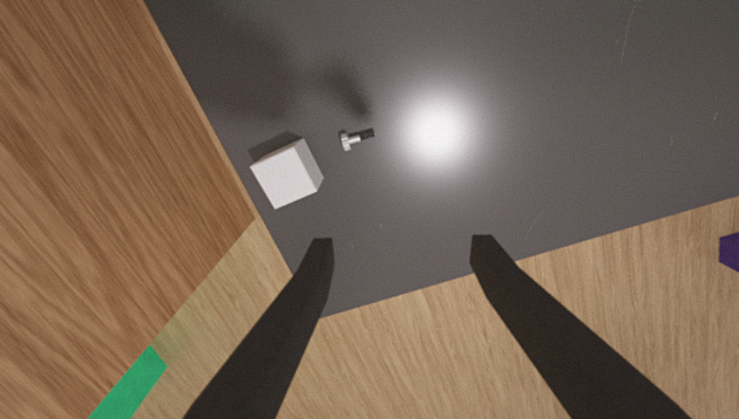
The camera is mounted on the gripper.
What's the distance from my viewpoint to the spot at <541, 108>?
34.6 cm

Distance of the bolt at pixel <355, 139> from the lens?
34.8 cm

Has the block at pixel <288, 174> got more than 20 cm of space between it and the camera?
Yep

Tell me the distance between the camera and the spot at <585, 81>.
33.5 cm

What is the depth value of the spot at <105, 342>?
52.3 cm

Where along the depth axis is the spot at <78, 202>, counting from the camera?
55.5 cm

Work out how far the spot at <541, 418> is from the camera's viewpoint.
148.9 cm

